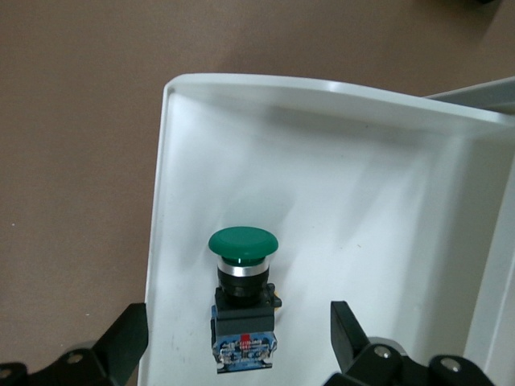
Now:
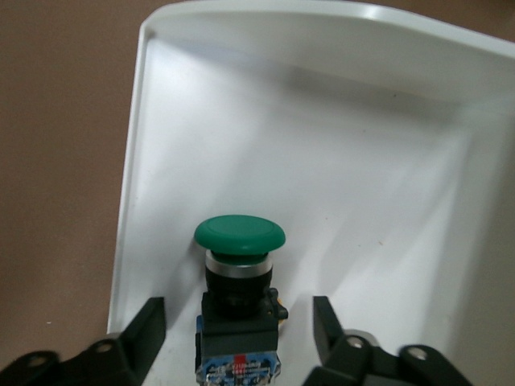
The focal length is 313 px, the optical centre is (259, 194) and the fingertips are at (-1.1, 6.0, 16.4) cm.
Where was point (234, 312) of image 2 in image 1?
[240, 301]
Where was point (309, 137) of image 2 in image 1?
[297, 163]
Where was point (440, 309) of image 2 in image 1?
[412, 298]
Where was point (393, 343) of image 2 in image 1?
[374, 324]
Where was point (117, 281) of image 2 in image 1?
[149, 280]
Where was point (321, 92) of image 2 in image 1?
[306, 127]
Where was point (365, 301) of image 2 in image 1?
[348, 293]
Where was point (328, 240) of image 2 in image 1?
[315, 244]
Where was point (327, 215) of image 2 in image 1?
[313, 224]
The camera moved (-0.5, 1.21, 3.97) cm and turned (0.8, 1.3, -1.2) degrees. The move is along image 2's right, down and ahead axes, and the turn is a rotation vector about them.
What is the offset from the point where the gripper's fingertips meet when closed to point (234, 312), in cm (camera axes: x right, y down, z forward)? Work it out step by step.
In image 1: (240, 301)
Lens distortion: small
With the camera's turn undone = (240, 301) rotated by (-0.8, -1.3, 1.2) degrees = (230, 306)
Disparity in y = 306 − 312 = -6 px, too small to triangulate
Estimated depth ≈ 12.9 cm
Right of the camera = (x − centre x) × depth / focal length = (234 − 259) × 12.9 / 313 = -1.0 cm
Down from the camera = (y − centre y) × depth / focal length = (312 − 194) × 12.9 / 313 = 4.9 cm
From the fingertips = (right, down, depth) − fingertips = (-1.0, 4.9, 12.9) − (-1.1, 6.0, 16.4) = (0.1, -1.1, -3.5) cm
Is that point where the fingertips would close? maybe
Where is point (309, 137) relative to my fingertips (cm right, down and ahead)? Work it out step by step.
In image 1: (297, 163)
Lens distortion: small
With the camera's turn undone = (297, 163) rotated by (-0.8, -1.3, 1.2) degrees = (290, 168)
Disparity in y = 168 − 137 = 31 px
Pixels from centre = 168 − 194 = -26 px
Depth = (focal length × move down − pixels from centre × move ahead) / disparity = (313 × 1.21 − (-26) × 3.97) / 31 = (378.73 − (-103.22)) / 31 = 481.95 / 31 = 15.5 cm
Right of the camera = (x − centre x) × depth / focal length = (309 − 259) × 15.5 / 313 = 2.5 cm
Down from the camera = (y − centre y) × depth / focal length = (137 − 194) × 15.5 / 313 = -2.8 cm
From the fingertips = (right, down, depth) − fingertips = (2.5, -2.8, 15.5) − (-1.1, 6.0, 16.4) = (3.6, -8.8, -0.9) cm
Is that point where the fingertips would close? no
